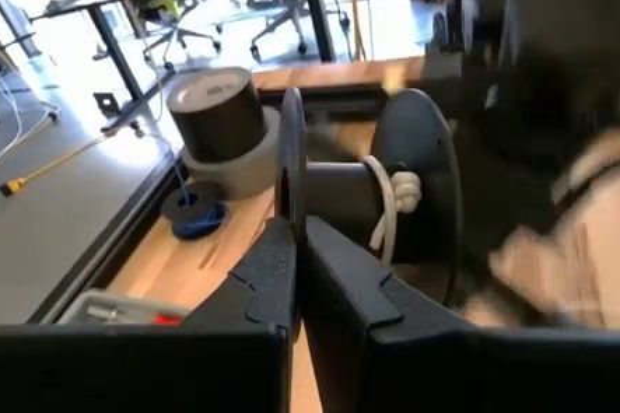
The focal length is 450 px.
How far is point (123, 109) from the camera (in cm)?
311.1
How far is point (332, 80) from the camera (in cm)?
69.1
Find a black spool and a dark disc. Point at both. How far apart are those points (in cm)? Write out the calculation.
Black spool: at (214, 105), depth ≈ 49.6 cm
Dark disc: at (291, 133), depth ≈ 12.7 cm
Difference in the image plane ≈ 7.3 cm
Depth difference = 49.6 - 12.7 = 36.9 cm
Straight-line distance = √(difference in the image plane² + depth difference²) = √(7.3² + 36.9²) = 37.6 cm
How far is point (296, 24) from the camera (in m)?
3.013
